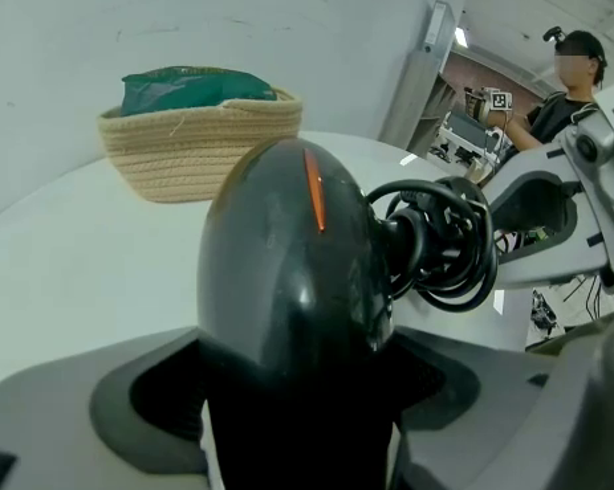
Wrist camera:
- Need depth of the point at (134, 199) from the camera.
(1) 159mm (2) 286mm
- (1)
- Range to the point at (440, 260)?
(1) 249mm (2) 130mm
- (2)
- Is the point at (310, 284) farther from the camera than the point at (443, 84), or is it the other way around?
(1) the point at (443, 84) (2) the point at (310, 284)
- (1)
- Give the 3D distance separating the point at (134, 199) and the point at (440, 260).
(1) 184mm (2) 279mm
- (2)
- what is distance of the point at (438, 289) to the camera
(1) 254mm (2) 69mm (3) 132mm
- (3)
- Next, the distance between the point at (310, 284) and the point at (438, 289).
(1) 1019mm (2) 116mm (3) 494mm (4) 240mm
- (2)
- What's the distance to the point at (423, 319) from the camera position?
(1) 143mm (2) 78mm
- (1)
